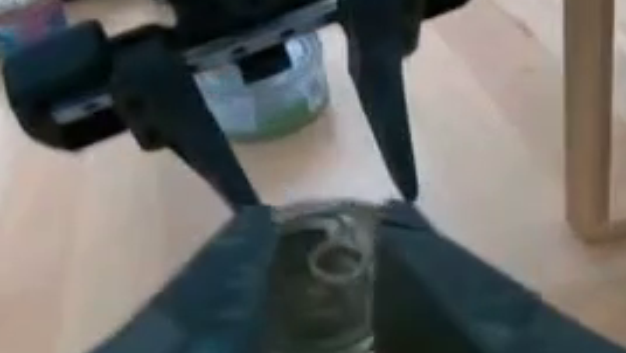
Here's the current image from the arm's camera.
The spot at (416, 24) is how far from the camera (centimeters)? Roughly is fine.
29 cm.
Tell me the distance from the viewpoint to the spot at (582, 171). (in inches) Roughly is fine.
12 in.
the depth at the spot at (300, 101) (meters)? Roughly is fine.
0.42 m.
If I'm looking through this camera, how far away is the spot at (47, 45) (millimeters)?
262 mm.
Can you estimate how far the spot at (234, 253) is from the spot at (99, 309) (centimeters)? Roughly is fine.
26 cm.
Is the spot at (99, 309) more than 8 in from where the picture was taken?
Yes.
